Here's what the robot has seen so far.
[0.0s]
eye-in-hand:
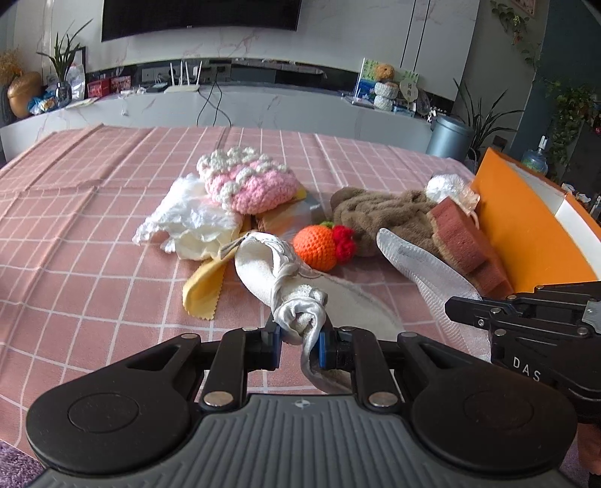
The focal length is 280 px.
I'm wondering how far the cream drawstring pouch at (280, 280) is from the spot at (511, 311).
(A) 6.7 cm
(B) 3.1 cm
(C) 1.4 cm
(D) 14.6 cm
(D) 14.6 cm
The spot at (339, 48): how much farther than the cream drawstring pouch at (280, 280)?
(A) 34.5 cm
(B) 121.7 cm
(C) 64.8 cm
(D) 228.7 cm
(B) 121.7 cm
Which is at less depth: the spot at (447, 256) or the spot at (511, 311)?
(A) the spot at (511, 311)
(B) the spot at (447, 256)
(A) the spot at (511, 311)
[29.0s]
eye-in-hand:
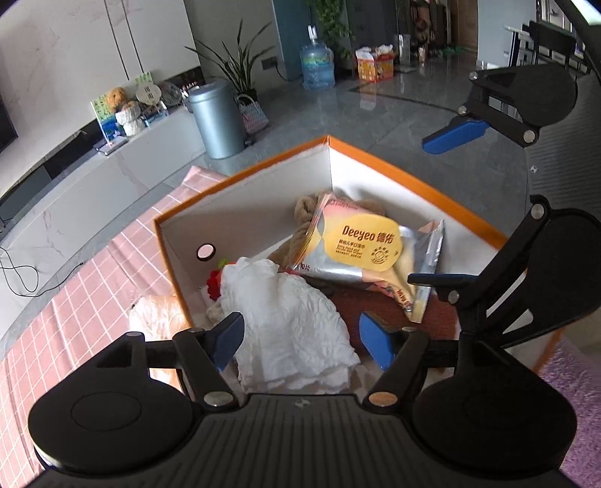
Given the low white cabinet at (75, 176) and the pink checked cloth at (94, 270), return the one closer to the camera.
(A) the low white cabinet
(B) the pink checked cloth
(B) the pink checked cloth
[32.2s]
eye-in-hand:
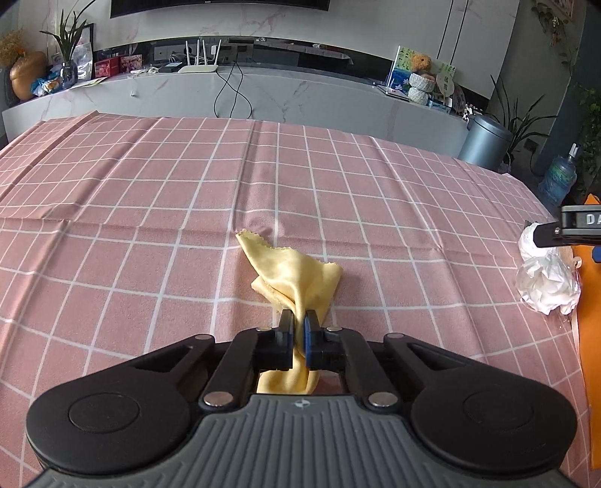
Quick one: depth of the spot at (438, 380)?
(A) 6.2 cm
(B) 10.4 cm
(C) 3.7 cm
(A) 6.2 cm
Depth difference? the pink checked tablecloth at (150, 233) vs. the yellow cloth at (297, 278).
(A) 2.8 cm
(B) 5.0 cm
(B) 5.0 cm
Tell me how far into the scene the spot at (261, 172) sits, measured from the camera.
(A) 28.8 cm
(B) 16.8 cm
(A) 28.8 cm
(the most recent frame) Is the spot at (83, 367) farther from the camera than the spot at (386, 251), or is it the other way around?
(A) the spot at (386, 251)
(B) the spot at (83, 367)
(A) the spot at (386, 251)
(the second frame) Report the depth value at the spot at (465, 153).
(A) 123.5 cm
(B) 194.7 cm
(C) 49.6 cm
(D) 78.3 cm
(A) 123.5 cm
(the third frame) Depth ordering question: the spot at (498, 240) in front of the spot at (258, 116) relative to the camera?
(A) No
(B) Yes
(B) Yes
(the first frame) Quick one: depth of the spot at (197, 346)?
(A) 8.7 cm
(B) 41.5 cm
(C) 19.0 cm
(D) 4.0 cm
(A) 8.7 cm
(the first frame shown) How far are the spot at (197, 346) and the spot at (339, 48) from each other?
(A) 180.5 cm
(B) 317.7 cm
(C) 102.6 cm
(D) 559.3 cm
(A) 180.5 cm
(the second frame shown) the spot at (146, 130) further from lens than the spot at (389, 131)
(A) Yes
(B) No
(B) No
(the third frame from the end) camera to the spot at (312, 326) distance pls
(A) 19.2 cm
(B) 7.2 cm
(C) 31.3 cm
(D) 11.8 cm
(D) 11.8 cm
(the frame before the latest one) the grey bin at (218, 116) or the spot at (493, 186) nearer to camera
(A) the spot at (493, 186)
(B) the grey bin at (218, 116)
(A) the spot at (493, 186)
